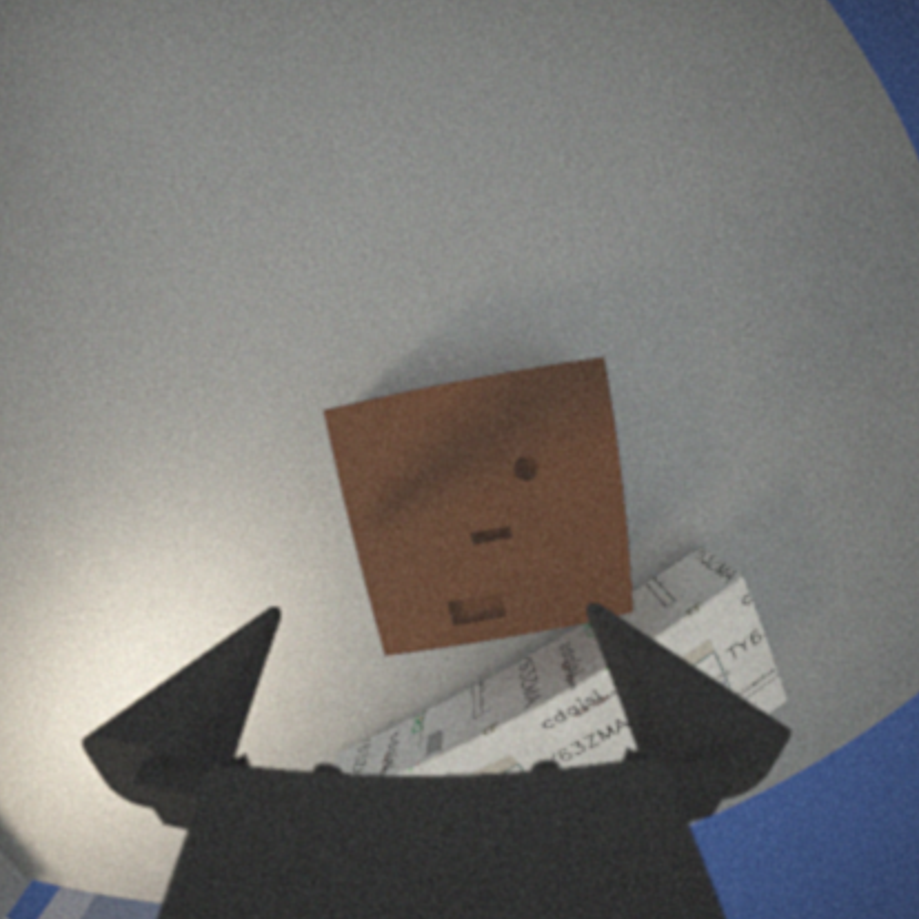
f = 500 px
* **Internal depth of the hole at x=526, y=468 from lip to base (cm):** 0.4
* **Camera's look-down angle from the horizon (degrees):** 82
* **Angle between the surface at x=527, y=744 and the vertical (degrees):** 90
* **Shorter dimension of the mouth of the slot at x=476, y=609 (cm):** 0.9
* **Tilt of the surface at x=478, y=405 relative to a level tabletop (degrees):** 0
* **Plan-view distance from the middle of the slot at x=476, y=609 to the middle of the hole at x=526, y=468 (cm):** 5.0
